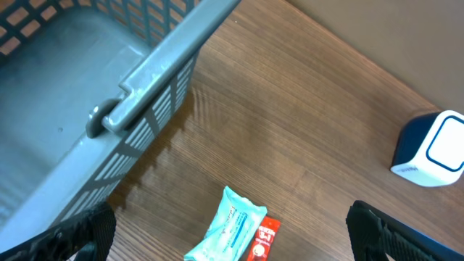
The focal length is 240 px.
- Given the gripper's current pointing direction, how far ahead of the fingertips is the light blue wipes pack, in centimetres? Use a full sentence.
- The approach-axis offset between the TCP and the light blue wipes pack is 19.7 centimetres.
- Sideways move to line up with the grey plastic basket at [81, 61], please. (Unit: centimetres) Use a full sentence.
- The lateral move that lines the hand up with the grey plastic basket is 23.5 centimetres to the left.
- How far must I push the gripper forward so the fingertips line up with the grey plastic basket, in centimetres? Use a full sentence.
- Depth-wise, along the approach, the grey plastic basket lies in front of the fingers by 30.3 centimetres.
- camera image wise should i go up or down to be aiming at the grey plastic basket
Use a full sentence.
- In this camera frame, the fingers aim at the grey plastic basket once they move up.
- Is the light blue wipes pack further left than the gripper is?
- No.
